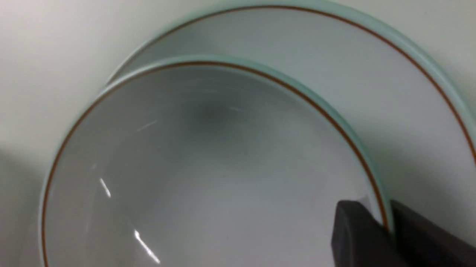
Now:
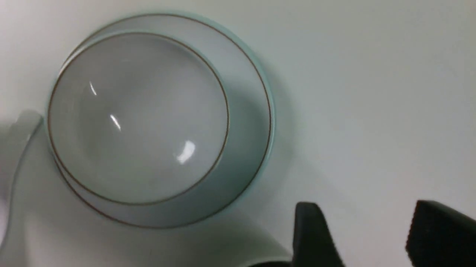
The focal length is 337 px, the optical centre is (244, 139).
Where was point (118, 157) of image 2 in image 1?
out of view
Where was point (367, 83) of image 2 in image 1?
out of view
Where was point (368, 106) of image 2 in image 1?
out of view
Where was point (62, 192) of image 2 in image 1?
out of view
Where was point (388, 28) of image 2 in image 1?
out of view
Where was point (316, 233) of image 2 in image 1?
on the gripper
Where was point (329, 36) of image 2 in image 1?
out of view
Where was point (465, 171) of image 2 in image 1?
out of view
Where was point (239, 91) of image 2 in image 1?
[404, 149]
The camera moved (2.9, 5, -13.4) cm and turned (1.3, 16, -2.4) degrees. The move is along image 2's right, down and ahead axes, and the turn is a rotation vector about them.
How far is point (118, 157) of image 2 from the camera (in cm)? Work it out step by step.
Match in image 1: out of view, so can't triangulate
Depth by eye ≈ 26.2 cm
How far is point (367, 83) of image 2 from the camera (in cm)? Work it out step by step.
Match in image 1: out of view, so can't triangulate
Depth by eye ≈ 30.3 cm
